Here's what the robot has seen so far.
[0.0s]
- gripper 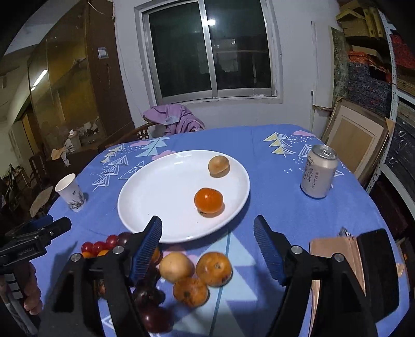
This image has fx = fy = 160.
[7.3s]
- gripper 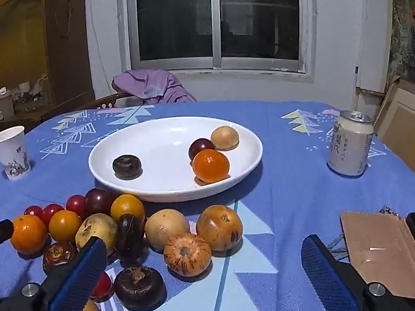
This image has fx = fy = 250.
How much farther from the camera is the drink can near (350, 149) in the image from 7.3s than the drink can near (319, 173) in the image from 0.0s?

82 mm

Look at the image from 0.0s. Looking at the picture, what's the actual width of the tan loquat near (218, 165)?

46 mm

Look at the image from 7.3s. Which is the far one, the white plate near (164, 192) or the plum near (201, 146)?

the plum

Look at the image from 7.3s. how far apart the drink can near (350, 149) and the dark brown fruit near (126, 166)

316 mm

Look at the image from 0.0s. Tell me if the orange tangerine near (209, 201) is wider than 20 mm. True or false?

true

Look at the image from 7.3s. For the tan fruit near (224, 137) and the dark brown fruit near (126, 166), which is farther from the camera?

the tan fruit

